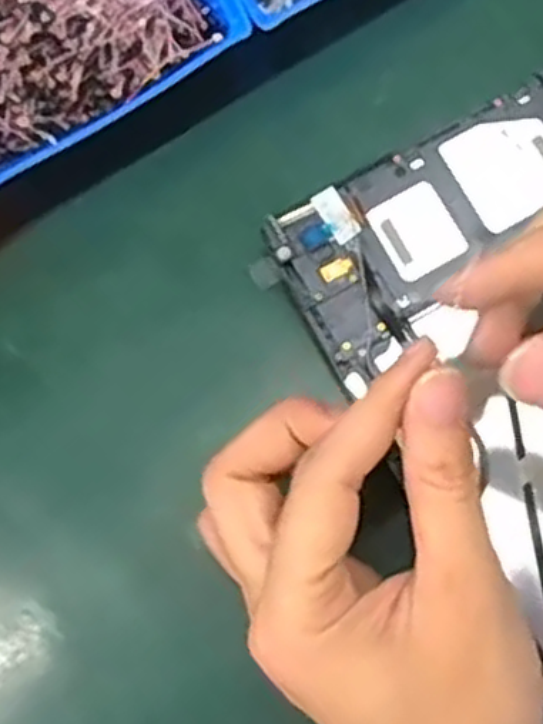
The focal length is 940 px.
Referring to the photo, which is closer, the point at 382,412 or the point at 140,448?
the point at 382,412

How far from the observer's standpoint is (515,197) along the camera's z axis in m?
0.349

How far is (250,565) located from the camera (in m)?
0.290

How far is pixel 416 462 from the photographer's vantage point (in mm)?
261

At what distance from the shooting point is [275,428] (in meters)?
0.294

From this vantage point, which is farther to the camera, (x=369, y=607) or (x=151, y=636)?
(x=151, y=636)

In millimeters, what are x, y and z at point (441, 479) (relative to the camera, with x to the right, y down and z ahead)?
(47, 32, 259)

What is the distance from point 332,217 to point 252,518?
0.399 ft

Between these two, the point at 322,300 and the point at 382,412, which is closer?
the point at 382,412

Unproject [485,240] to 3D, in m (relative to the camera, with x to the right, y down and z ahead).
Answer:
(0.082, -0.047, 0.349)

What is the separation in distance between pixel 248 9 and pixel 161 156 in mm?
75

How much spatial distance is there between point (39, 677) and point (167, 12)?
0.253m

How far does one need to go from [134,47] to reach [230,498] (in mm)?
178

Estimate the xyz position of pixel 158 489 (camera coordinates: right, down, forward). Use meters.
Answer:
(-0.041, 0.047, 0.377)

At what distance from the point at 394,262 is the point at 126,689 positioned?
7.18 inches

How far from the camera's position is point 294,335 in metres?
0.373

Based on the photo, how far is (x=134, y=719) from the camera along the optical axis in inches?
14.33

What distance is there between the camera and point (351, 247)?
1.146ft

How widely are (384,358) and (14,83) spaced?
0.172m

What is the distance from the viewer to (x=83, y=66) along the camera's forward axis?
0.358 metres

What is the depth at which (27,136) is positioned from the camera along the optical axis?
1.191 ft
